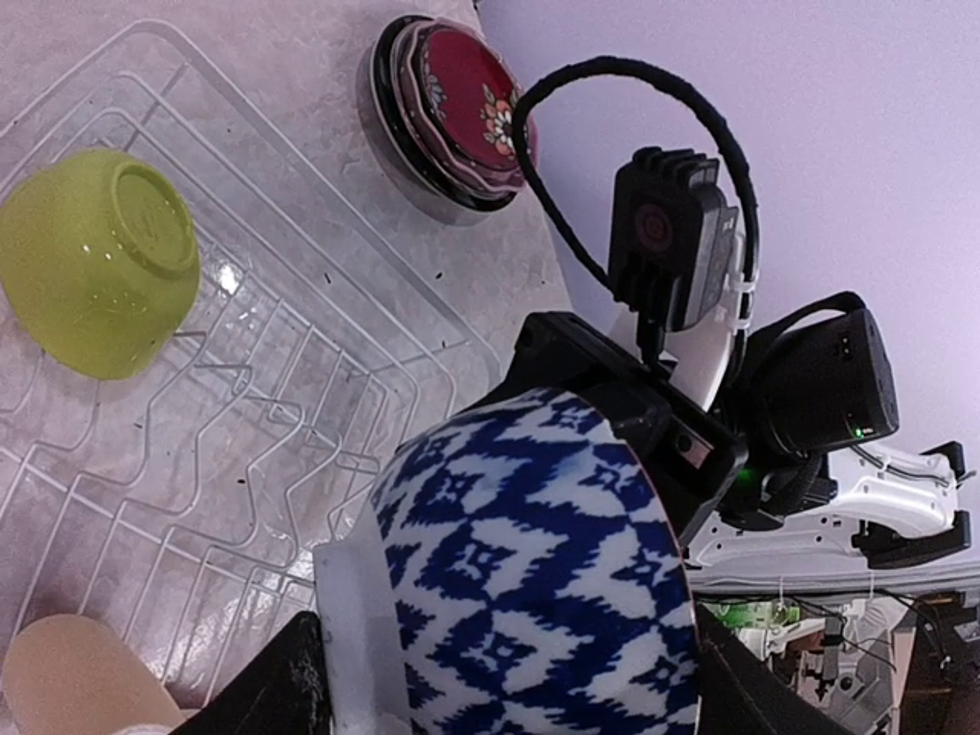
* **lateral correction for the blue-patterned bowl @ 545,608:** right: 0.6 cm
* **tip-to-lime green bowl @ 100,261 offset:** left: 15.1 cm, up: 5.0 cm, forward: 10.7 cm
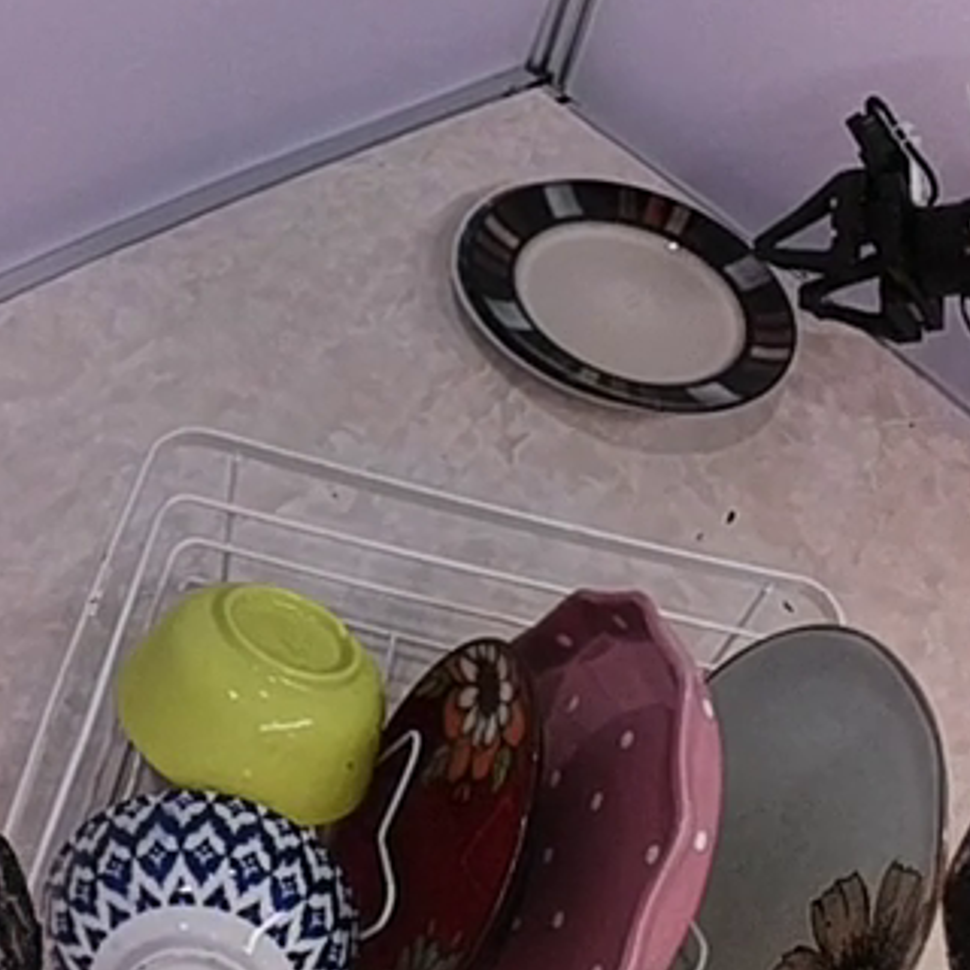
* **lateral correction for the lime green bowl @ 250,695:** left: 8.0 cm
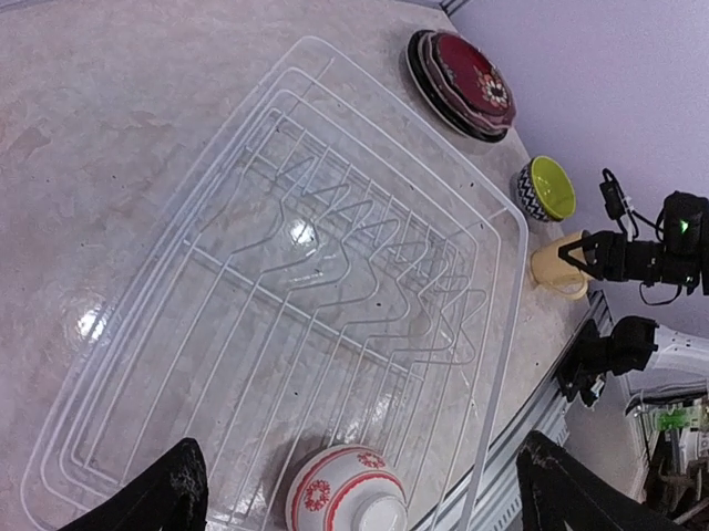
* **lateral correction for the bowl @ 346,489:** left: 0.8 cm
